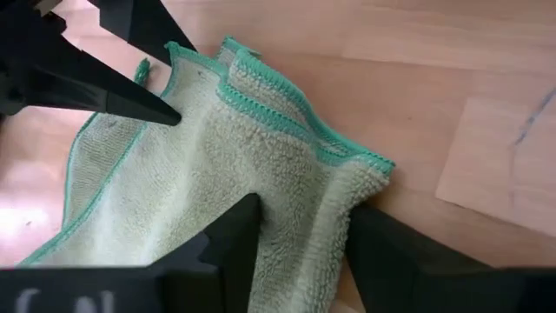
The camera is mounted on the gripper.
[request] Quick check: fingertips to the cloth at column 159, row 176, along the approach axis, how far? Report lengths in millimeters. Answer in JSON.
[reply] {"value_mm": 48}
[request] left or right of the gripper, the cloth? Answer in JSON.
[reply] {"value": "left"}
